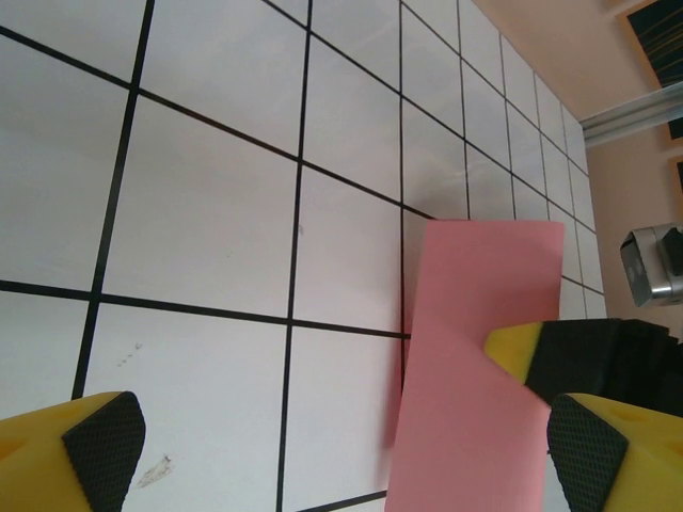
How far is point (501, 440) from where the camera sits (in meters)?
0.238

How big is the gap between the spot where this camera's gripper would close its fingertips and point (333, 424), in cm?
16.5

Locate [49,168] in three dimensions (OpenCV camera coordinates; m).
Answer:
(-0.117, -0.037, 0.169)

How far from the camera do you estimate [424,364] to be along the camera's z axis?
0.885 ft

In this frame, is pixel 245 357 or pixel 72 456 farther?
pixel 245 357

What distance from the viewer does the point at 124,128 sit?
0.192m

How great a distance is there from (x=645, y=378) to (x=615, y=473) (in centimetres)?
16.3

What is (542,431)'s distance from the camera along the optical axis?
23.0 cm

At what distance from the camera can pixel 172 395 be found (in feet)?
0.613

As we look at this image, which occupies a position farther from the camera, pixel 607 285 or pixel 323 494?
pixel 607 285

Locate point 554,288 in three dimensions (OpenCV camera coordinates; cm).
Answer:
(12.8, 1.8, 25.1)

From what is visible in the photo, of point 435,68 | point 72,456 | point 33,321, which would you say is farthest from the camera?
point 435,68

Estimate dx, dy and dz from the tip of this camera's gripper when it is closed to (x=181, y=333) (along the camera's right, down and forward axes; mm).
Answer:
(-74, 0, 101)

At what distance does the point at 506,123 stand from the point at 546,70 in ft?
0.684

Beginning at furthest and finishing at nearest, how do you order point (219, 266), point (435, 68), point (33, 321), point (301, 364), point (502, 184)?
point (502, 184)
point (435, 68)
point (301, 364)
point (219, 266)
point (33, 321)

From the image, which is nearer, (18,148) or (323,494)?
(18,148)

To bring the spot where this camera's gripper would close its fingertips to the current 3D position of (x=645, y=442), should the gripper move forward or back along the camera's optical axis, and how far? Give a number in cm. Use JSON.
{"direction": "back", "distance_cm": 2.5}

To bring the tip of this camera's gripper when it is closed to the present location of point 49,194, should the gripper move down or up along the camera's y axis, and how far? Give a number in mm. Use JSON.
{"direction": "up", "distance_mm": 60}

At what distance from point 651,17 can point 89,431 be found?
751mm

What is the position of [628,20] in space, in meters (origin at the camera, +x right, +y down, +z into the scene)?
(0.386, -0.318, 0.560)

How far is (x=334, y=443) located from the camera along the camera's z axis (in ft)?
0.800

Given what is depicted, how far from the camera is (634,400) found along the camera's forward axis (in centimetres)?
20.1

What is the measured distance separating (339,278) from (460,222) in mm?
91

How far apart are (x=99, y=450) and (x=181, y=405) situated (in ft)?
0.379

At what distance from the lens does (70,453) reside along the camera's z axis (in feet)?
0.235

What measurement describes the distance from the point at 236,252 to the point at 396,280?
13.0 centimetres

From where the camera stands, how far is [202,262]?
20.7 centimetres
